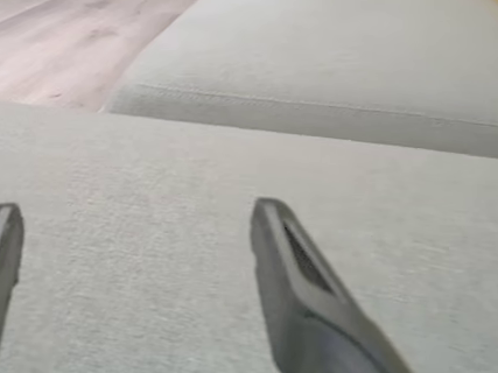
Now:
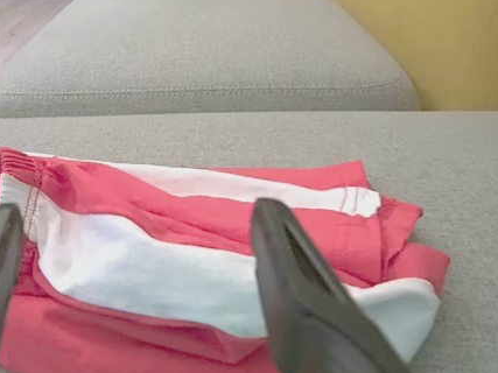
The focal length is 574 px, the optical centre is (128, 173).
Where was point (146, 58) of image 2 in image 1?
[301, 65]
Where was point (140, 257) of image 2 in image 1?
out of view
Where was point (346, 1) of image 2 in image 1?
out of view
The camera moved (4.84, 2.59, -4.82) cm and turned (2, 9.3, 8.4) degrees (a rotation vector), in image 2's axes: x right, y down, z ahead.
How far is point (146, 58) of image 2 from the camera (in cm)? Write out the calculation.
In image 1: (301, 65)
Lens distortion: small
Corrected for the turn = (301, 65) rotated by (-2, -9.3, -8.4) degrees = (188, 72)
Shift in x = 188 - 146 = 42 px
Pixels from centre = 188 - 128 = 60 px
Depth = (focal length * move right - pixels from centre * move ahead) / shift = (574 * 4.84 - 60 * (-4.82)) / 42 = (2778.16 - (-289.2)) / 42 = 3067.36 / 42 = 73.0 cm
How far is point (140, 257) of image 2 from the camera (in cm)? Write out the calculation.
In image 1: out of view, so can't triangulate
Estimated depth ≈ 20.7 cm
